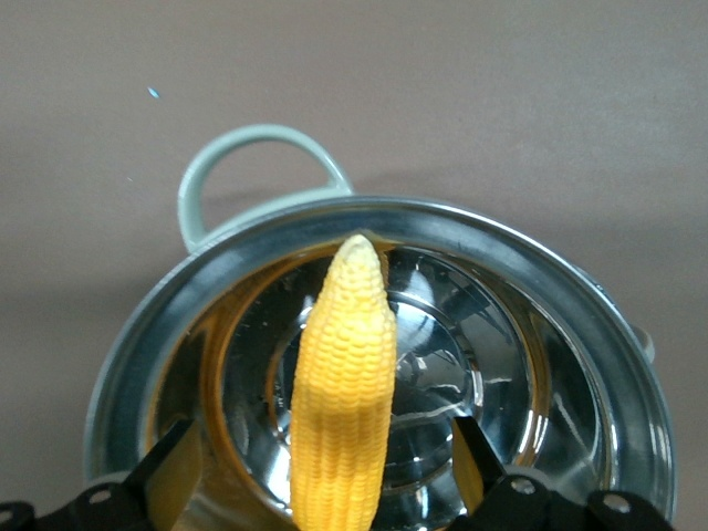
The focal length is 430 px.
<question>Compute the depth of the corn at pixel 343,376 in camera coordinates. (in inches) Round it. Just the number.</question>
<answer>6</answer>
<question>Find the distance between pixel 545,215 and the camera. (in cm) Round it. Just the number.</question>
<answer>28</answer>
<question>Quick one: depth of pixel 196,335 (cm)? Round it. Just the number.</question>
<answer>20</answer>
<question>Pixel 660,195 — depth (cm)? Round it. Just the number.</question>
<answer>28</answer>
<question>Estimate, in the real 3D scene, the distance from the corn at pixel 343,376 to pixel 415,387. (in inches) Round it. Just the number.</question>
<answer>5</answer>
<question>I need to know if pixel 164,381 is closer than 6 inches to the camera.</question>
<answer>no</answer>
